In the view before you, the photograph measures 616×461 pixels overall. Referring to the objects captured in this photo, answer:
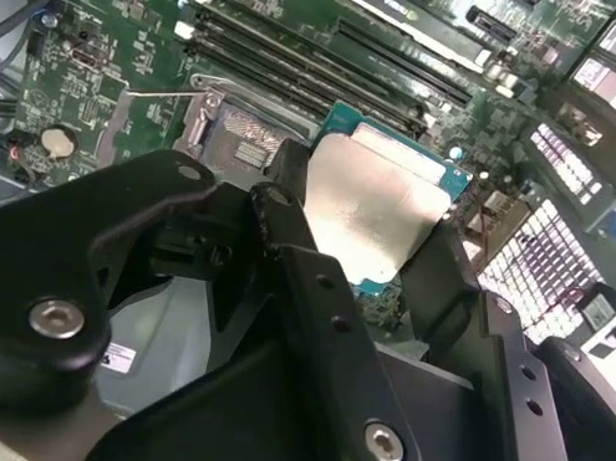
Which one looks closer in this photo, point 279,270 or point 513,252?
point 279,270

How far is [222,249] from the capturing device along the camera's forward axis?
0.350ft

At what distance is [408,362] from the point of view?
8.9cm

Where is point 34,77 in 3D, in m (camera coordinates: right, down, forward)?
(-0.166, -0.093, 0.305)

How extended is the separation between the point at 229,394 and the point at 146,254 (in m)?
0.042

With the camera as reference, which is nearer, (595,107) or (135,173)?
(135,173)

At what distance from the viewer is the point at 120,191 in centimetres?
9.0

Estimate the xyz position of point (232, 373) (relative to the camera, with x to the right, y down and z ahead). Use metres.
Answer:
(-0.011, 0.021, 0.072)

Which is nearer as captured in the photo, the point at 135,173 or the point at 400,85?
the point at 135,173

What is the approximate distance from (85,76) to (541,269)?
289 mm

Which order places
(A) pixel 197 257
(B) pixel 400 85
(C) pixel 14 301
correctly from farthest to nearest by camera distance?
(B) pixel 400 85 > (A) pixel 197 257 > (C) pixel 14 301

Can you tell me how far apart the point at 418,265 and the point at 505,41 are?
0.187m

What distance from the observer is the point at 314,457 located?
0.064 metres

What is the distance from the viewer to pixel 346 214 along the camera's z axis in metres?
0.144

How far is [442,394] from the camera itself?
0.279 feet

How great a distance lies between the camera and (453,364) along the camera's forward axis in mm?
108

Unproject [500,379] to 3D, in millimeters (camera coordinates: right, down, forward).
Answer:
(35, 27, 87)

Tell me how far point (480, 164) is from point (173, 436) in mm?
293

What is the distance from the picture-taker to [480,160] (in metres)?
0.314

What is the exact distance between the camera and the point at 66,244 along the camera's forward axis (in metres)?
0.073

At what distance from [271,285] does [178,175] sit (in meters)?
0.032

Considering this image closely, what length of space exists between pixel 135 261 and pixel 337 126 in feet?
0.210

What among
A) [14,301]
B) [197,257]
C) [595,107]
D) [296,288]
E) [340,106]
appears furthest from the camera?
[595,107]
